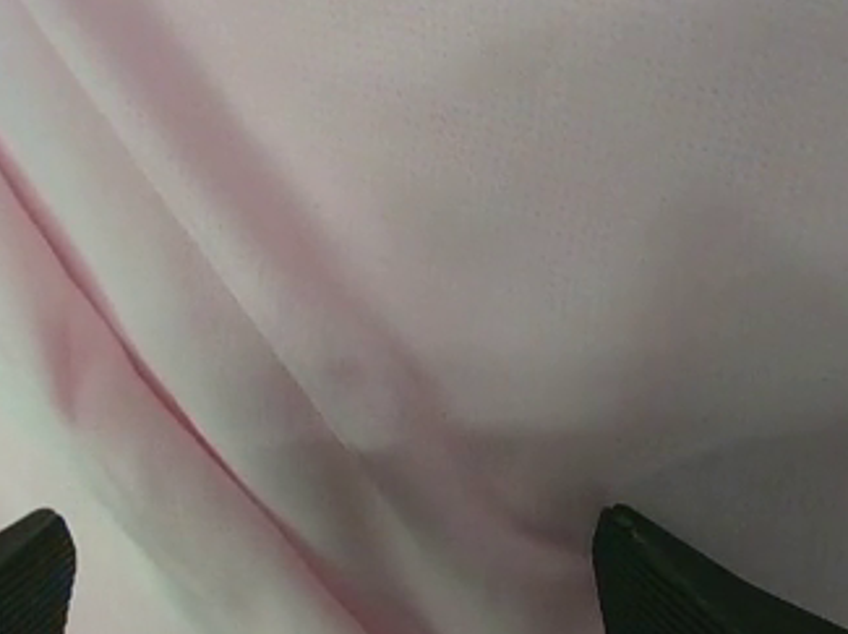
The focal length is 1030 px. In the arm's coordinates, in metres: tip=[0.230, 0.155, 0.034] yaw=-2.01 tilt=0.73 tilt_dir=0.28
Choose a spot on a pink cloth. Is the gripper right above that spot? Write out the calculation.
Pink cloth: at (324, 181)
Spot straight below the gripper: (390, 486)
Error right in the picture ≈ -0.012 m
Error up in the picture ≈ 0.047 m
Picture right, in the arm's axes = (cos(yaw), sin(yaw)) = (cos(-2.01), sin(-2.01)) = (-0.425, -0.905)
Picture up, in the arm's axes = (-sin(yaw), cos(yaw)) = (0.905, -0.425)
Move = error right × picture right + error up × picture up = -0.012 × (-0.425, -0.905) + 0.047 × (0.905, -0.425) = (0.048, -0.009) m
Target = tip + move = (0.230, 0.155) + (0.048, -0.009) = (0.278, 0.146) m
Distance to move = √(0.048² + (-0.009)²) = 0.049 m
Lined up (within 0.02 m)? 0.049 ≥ 0.02, so no
